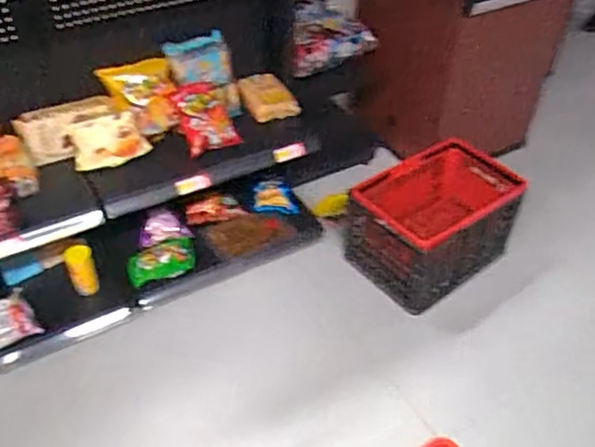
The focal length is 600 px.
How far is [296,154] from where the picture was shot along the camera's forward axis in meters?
1.836

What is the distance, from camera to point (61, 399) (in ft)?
5.499

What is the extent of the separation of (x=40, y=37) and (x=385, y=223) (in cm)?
113.3

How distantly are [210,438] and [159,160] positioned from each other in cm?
81.5

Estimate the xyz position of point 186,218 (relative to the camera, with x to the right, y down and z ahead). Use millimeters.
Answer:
(-356, -16, 1920)

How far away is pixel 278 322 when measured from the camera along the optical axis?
1891mm

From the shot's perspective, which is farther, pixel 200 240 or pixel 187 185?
pixel 200 240

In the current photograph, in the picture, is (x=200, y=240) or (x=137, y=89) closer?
(x=137, y=89)

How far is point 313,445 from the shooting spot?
1679 millimetres

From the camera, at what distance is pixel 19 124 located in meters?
1.647

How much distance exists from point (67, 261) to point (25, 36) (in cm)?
64.7

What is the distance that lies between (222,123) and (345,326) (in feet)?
2.399

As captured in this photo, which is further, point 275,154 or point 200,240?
point 200,240

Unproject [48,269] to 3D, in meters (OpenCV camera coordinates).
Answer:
(-0.738, 0.137, 1.769)

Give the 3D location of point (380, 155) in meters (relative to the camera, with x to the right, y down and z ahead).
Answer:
(0.318, -0.260, 2.291)

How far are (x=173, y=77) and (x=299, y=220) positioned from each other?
23.99 inches

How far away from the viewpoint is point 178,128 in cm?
178.7

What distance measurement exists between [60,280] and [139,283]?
0.234 m

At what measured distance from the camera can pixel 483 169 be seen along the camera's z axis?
1.905 m

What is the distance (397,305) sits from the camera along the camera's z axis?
187.5 centimetres

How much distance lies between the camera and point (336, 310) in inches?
74.60
